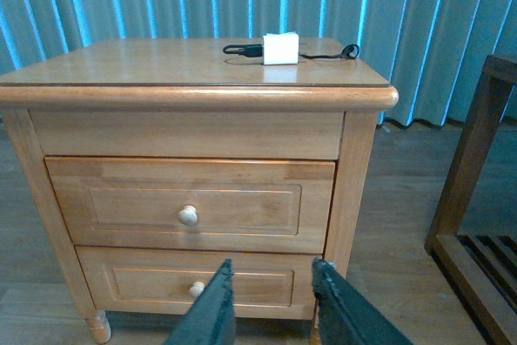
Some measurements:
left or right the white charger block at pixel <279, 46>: right
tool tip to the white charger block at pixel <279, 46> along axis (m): 0.410
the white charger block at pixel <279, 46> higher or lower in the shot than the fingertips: higher
